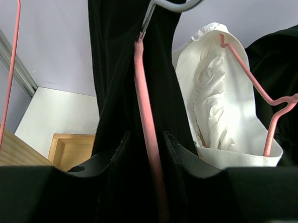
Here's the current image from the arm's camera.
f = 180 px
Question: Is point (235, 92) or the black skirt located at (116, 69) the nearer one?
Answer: the black skirt located at (116, 69)

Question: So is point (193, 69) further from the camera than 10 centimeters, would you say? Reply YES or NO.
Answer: YES

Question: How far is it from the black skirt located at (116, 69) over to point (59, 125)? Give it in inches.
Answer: 21.6 inches

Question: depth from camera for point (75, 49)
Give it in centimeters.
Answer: 46.7 centimeters

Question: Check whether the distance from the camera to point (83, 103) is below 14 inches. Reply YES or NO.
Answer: NO

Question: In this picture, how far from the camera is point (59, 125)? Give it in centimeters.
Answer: 59.2 centimeters

